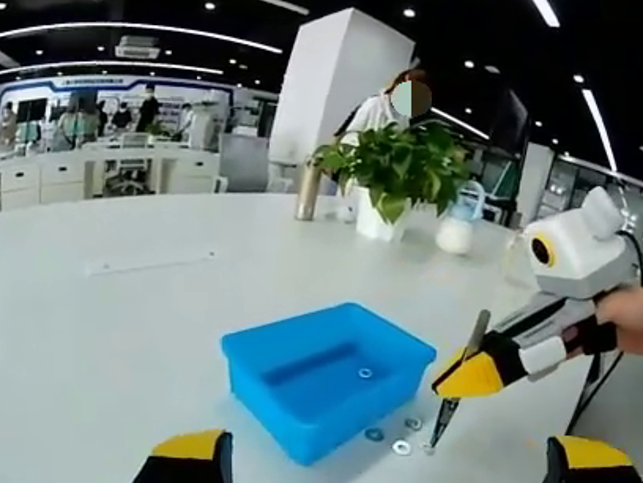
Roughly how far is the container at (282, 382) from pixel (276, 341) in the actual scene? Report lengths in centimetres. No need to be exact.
4
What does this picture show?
A hand-held gripper holds a thin metal tool near some small metal rings beside a blue plastic bin on a white table, with a plant and an office behind.
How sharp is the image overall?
Somewhat soft and blurry
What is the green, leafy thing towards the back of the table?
A potted plant
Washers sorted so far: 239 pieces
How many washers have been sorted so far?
So far, 239 pieces have been sorted.
